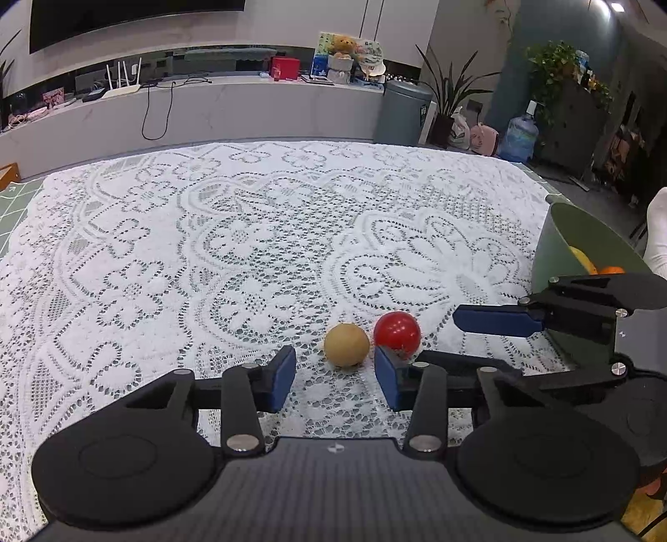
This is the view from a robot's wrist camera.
Say someone nudges the green bowl at 568,224 straight away from the middle of the picture. Would it slide right or left?
1: left
2: right
2
Which side of the image centre has room free of the green bowl at 568,224, right or left?
1: right
2: left
2
